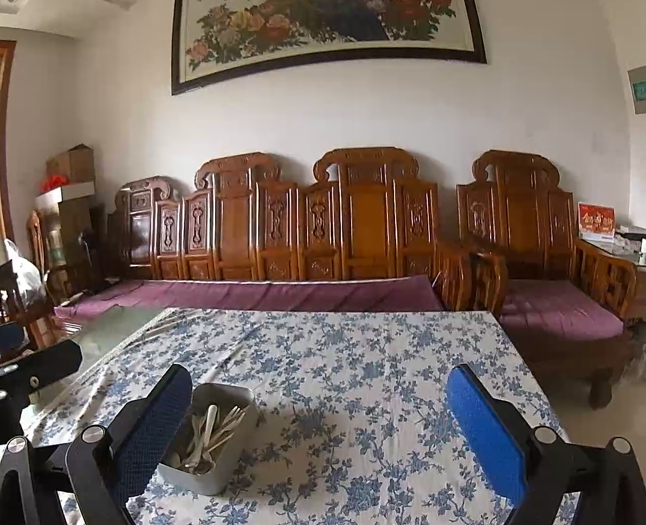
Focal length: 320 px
- Estimate, in the real 3D scene, the distance from the spot at <545, 286> to the spot at <532, 396>. Use m.
- 1.00 m
- Check if the spot at <480, 268> is closer to camera than the spot at <191, 251>.
- Yes
- How far does the spot at <532, 396> lie from the point of view of this shot (m)?
- 0.47 m
- Is the spot at <545, 286> at less than 2 m from the camera?
- Yes
- distance the spot at <191, 251> and the spot at <572, 163>
Use m.
- 2.25 m
- Is the spot at <131, 247> further away from the camera than the spot at <572, 163>?
- Yes
- Checking: how far is the spot at <155, 176> from my camera right now (m)?
- 1.76 m
- Estimate the distance that separates the spot at <155, 176> and the spot at <131, 247>. Use m.
- 0.50 m
